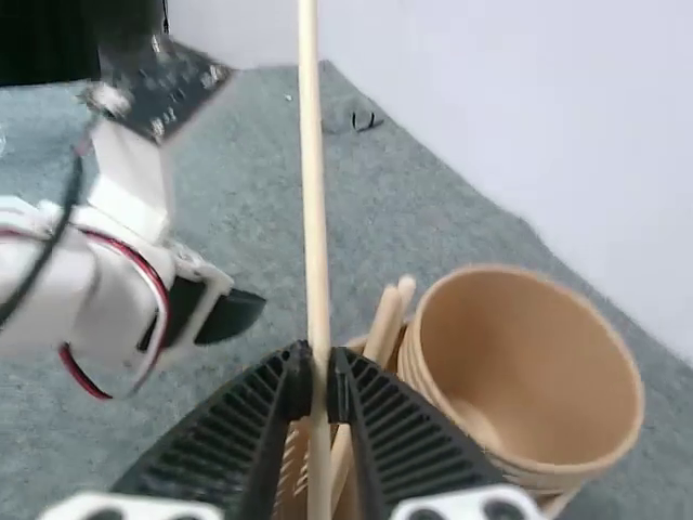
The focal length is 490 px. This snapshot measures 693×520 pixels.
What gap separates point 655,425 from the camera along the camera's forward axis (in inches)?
14.04

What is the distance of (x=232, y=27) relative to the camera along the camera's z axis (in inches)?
35.66

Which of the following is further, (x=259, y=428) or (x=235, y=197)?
(x=235, y=197)

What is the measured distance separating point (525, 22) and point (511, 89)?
0.060 meters

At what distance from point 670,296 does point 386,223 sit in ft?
0.823

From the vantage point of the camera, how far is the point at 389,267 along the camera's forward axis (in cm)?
45.0

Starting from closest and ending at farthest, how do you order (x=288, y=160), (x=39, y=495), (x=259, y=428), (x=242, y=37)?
(x=259, y=428) → (x=39, y=495) → (x=288, y=160) → (x=242, y=37)

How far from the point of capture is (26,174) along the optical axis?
0.423 metres

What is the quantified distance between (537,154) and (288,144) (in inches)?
10.20

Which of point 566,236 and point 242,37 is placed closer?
point 566,236

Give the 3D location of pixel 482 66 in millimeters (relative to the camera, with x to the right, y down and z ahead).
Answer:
(144, -194, 508)

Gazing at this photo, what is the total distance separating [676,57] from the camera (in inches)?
14.74

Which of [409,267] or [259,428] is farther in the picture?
[409,267]

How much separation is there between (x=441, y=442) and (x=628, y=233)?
409 millimetres

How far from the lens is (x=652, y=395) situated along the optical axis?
377 mm

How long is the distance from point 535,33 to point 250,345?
37.9cm

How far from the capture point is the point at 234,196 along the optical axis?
475 mm

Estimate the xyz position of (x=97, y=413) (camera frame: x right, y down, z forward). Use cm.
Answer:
(-14.8, 9.5, 29.8)

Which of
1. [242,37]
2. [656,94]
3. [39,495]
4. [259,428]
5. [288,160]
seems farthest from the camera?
[242,37]

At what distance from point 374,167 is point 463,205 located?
0.349 ft

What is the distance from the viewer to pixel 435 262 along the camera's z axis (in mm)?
463

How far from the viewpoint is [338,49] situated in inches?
27.37

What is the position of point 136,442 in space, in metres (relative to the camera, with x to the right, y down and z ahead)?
(-0.121, 0.110, 0.291)
